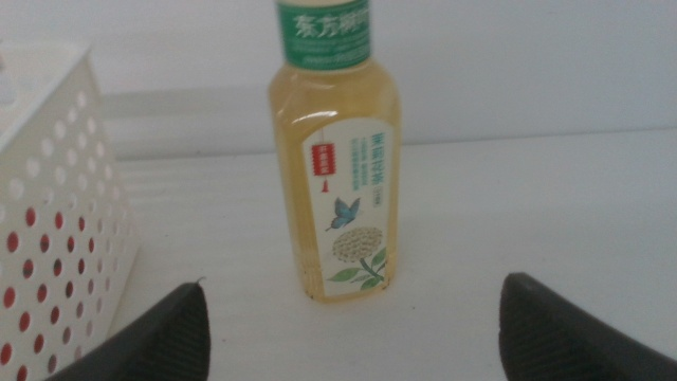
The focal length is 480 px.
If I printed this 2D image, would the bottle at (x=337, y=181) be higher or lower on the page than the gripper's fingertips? Higher.
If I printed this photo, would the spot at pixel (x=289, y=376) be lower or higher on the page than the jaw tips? Lower.
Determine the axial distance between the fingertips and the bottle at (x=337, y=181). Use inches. 4.5 inches.
